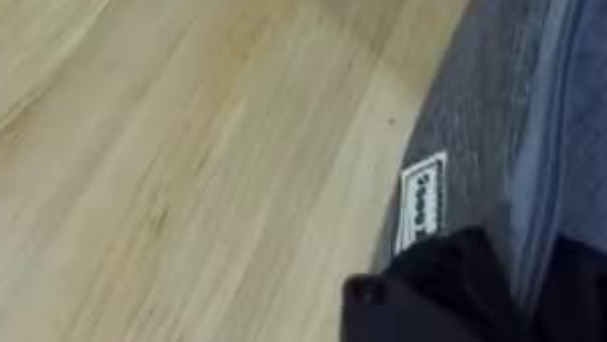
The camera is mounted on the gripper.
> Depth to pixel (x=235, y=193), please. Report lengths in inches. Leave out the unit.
11.6
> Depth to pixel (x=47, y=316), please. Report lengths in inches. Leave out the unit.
10.7
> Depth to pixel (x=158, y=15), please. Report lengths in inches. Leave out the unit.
13.9
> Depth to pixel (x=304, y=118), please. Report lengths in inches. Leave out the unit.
12.3
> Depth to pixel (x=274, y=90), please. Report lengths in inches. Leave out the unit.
12.7
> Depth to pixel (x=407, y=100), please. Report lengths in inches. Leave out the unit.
12.3
